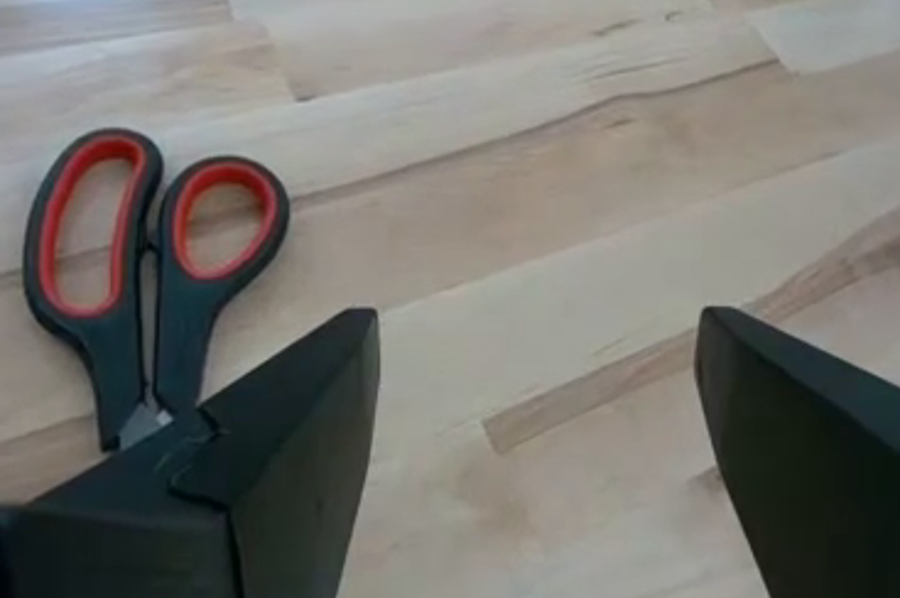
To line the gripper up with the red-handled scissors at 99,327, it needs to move 11.5 cm left.
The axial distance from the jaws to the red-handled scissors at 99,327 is 9.9 cm.
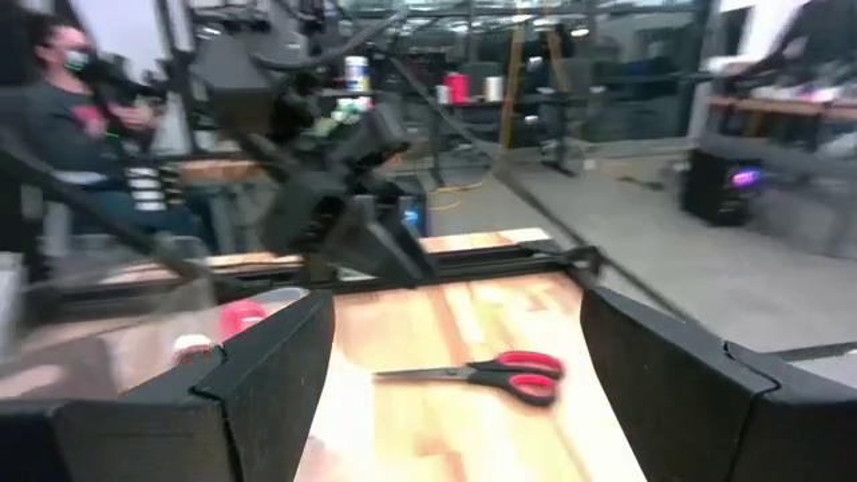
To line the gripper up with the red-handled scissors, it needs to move 8.9 cm right.
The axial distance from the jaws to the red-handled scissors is 27.4 cm.
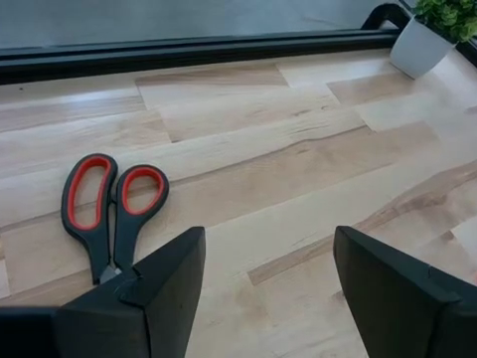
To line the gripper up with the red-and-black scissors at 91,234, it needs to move 11.5 cm left.
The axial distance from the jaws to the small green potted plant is 34.7 cm.
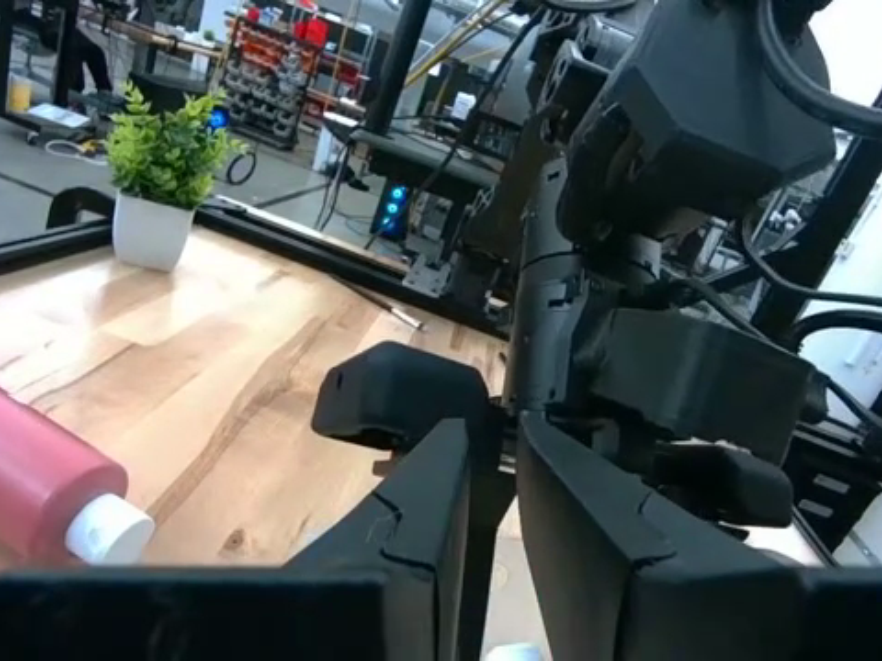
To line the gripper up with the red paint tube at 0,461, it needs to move 19.4 cm left.
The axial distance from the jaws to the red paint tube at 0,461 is 11.5 cm.
